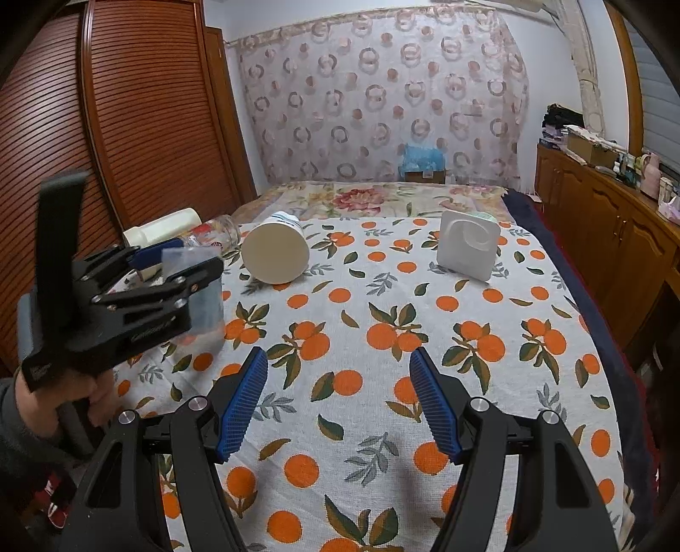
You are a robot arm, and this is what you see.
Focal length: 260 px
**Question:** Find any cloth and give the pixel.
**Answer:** (383,340)

